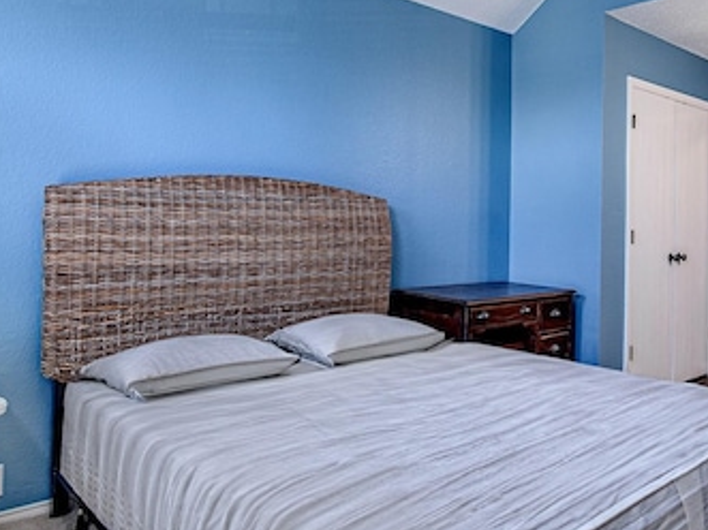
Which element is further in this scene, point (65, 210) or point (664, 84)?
point (664, 84)

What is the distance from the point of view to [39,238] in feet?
8.69

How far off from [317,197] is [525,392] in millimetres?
1580

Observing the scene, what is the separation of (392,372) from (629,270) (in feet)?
7.43

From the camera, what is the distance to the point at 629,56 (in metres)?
3.80

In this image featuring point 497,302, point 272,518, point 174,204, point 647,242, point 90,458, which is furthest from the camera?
point 647,242

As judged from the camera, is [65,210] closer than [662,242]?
Yes

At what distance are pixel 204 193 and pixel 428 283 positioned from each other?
62.3 inches

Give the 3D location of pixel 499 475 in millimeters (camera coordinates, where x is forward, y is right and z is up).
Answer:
(1464, 348, -489)

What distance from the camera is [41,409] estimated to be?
8.93 feet

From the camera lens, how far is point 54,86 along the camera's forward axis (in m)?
2.62

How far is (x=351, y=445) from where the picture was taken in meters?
1.69

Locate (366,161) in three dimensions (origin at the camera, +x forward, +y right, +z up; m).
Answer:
(3.54, 0.09, 0.60)

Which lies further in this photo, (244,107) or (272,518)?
(244,107)

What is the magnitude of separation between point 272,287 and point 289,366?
0.61 metres

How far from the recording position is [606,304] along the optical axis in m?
3.77

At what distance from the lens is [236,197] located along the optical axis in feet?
9.83

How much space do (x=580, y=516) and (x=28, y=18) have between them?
103 inches

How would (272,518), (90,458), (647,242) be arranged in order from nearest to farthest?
(272,518) → (90,458) → (647,242)

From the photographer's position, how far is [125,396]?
91.5 inches

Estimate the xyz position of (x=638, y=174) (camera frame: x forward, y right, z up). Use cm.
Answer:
(395, 194, 62)

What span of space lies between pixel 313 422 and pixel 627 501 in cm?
92

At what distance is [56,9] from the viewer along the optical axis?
2.60 metres
